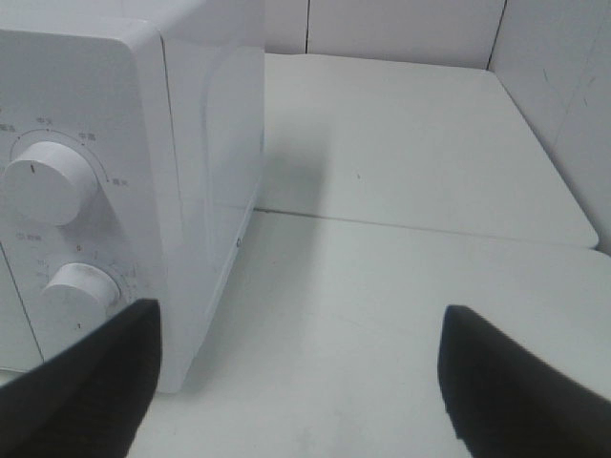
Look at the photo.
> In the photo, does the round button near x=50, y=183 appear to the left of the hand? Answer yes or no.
Yes.
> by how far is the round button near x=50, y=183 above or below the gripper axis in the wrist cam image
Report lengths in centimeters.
Up by 0.6 cm.
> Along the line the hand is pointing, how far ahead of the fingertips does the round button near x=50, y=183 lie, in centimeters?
About 11.1 cm.
